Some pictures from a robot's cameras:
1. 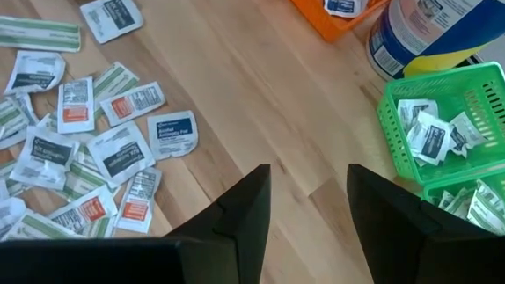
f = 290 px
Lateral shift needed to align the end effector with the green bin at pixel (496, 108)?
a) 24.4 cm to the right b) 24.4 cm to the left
a) 24.4 cm to the right
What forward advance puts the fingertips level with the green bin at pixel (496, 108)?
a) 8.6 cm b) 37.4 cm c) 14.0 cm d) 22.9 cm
d) 22.9 cm
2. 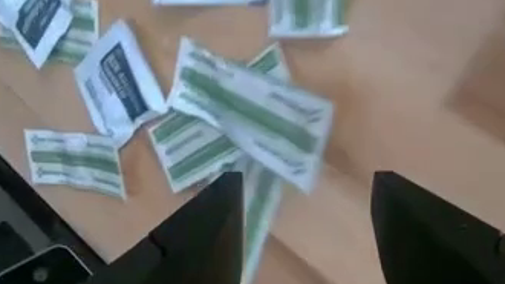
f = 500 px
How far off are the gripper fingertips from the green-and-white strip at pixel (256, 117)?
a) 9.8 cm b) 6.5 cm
a) 9.8 cm
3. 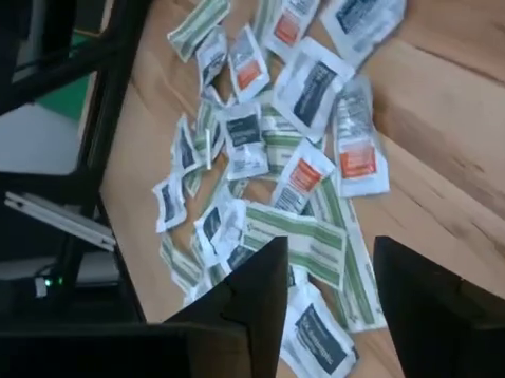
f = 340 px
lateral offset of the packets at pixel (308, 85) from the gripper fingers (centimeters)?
0.7 cm to the left
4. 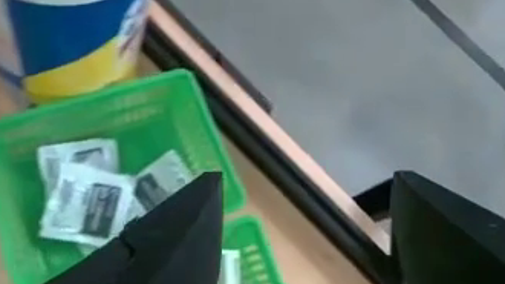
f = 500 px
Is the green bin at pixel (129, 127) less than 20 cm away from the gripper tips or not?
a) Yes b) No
b) No
